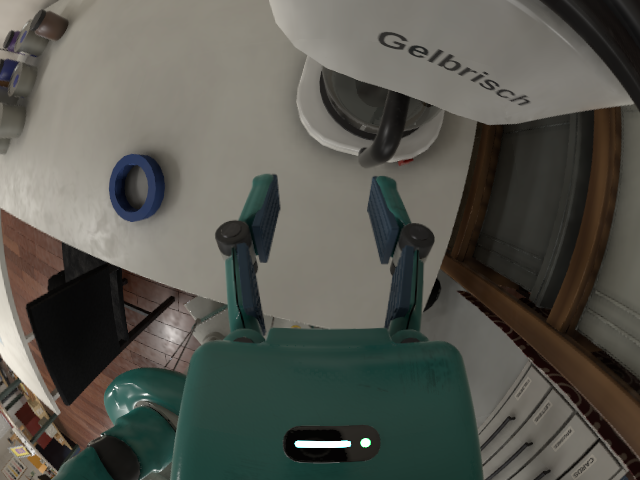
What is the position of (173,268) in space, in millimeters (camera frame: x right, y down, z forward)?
(-224, 44, 346)

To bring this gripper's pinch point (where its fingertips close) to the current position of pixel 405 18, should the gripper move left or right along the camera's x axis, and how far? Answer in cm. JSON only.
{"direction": "right", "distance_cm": 2.1}

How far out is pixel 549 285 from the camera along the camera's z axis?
0.319m

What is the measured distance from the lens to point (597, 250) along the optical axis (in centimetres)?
21.4

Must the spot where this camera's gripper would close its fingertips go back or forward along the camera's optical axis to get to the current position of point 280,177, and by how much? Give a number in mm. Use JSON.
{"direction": "forward", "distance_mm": 181}

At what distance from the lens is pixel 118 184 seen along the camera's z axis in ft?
0.979

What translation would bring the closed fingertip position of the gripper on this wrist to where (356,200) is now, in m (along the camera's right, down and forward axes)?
(0.044, -0.032, 0.187)

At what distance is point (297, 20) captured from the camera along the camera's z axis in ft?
0.235

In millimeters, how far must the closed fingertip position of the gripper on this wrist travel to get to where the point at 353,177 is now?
195

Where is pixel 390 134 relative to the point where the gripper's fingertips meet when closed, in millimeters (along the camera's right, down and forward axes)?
(43, -49, 16)

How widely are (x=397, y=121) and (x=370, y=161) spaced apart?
0.146ft

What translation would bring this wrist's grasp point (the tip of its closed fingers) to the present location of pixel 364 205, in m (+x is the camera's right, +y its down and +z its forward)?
(0.055, -0.026, 0.189)

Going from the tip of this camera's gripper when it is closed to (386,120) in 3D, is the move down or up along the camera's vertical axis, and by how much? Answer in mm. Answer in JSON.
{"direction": "up", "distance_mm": 59}

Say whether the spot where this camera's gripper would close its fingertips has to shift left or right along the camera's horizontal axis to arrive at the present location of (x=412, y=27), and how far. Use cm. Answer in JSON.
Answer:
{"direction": "right", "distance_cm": 2.4}

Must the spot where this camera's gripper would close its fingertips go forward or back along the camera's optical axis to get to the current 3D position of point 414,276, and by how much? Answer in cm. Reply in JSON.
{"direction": "back", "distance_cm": 4.8}

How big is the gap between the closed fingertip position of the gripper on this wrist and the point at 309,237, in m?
0.200

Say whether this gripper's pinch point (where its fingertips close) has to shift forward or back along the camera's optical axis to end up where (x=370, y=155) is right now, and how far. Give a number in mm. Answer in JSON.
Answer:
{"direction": "forward", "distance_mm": 41}

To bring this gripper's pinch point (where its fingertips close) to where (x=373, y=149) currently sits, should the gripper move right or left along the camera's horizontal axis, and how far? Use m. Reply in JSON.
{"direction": "right", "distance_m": 0.035}
